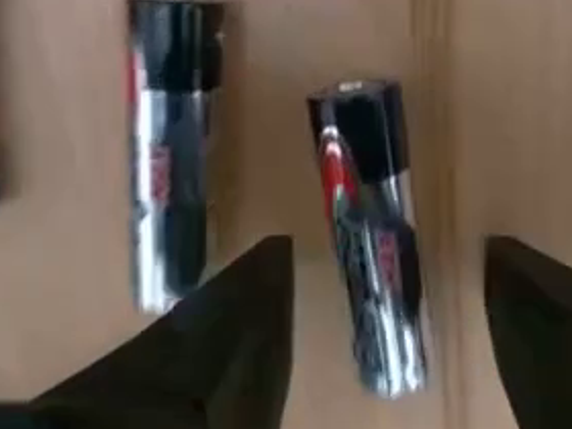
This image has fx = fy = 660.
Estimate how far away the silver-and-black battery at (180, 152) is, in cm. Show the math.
Real span ≈ 1.1 cm
Edges: (131, 152), (209, 152)
Span in the image = 209 - 131 = 78 px
Depth = focal length · real span / span in the image = 660 · 1.1 / 78 = 9.3 cm
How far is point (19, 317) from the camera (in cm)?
12.2
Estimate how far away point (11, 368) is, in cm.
12.6
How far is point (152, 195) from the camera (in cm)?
9.8
